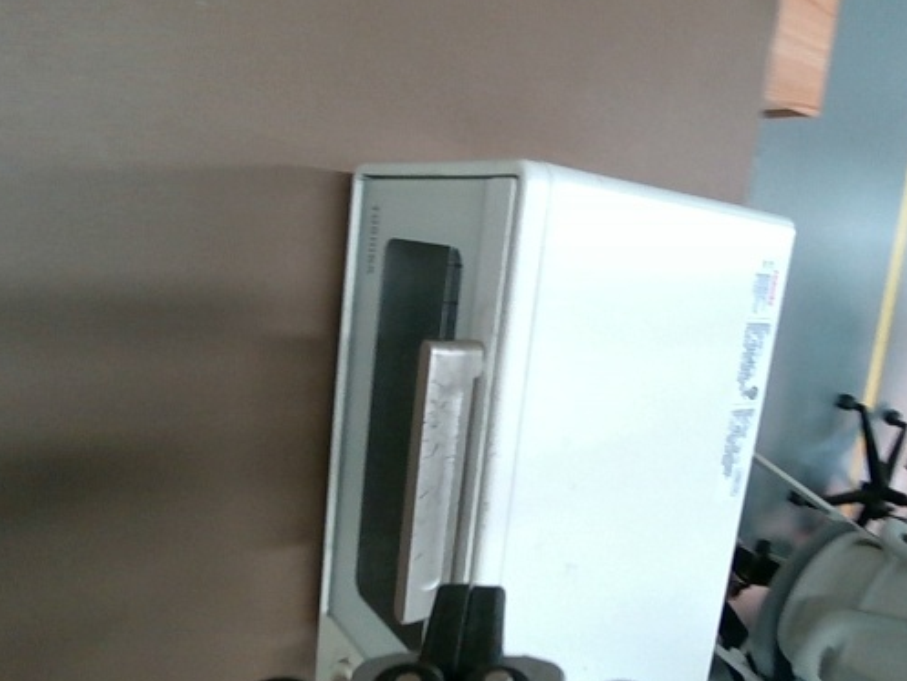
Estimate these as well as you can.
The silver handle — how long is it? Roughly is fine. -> 13 centimetres.
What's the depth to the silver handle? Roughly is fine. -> 31 centimetres.
